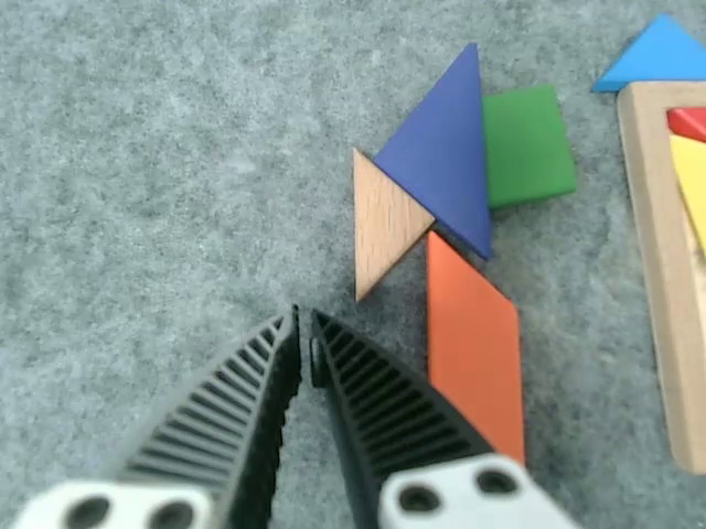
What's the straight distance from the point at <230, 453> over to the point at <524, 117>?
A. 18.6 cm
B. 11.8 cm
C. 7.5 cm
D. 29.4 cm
B. 11.8 cm
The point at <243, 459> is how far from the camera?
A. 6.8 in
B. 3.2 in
B. 3.2 in
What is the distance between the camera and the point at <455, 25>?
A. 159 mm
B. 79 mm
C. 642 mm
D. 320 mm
A. 159 mm
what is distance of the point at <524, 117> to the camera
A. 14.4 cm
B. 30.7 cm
A. 14.4 cm
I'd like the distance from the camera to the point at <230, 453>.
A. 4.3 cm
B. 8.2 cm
B. 8.2 cm
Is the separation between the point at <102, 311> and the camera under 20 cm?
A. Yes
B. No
A. Yes
